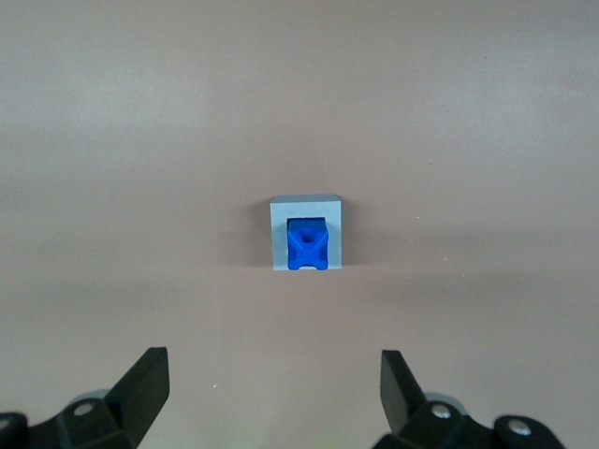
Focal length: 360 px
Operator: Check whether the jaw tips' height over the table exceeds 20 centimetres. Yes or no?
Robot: yes
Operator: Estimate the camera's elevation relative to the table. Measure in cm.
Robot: 53.5 centimetres
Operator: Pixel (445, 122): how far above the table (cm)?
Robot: 0.0 centimetres
